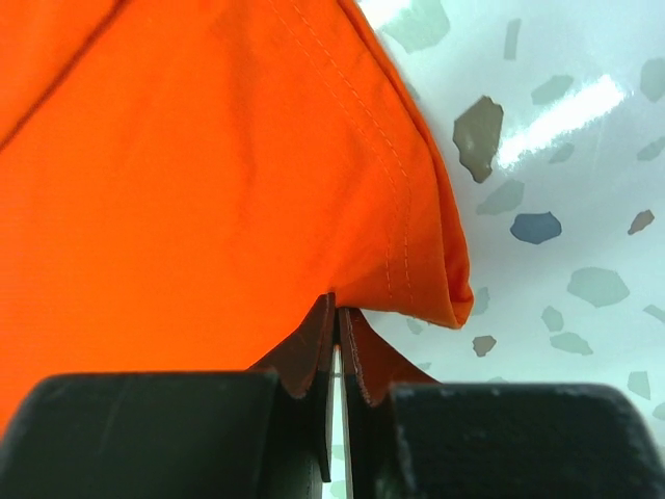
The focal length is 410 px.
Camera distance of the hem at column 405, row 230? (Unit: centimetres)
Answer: 14.7 cm, roughly.
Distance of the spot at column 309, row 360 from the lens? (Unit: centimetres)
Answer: 8.6 cm, roughly.
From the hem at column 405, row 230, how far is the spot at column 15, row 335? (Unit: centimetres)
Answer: About 23.9 cm, straight-line.
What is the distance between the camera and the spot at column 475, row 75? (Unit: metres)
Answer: Maybe 0.124 m.
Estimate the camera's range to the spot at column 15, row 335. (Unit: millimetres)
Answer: It's about 237 mm away.
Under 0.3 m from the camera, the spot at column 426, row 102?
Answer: yes
